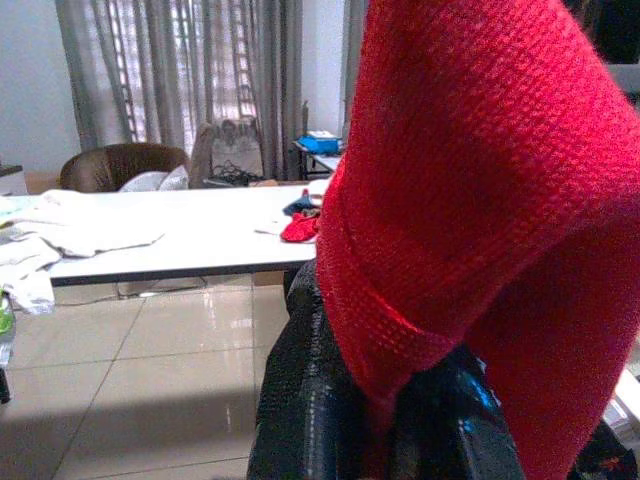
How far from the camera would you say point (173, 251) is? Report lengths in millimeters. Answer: About 782 mm
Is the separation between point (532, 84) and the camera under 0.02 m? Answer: No
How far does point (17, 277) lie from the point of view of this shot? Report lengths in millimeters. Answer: About 632 mm
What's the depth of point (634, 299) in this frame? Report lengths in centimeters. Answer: About 6.3 cm
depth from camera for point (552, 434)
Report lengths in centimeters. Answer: About 8.6 cm
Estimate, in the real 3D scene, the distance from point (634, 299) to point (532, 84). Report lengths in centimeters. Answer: About 4.0 cm
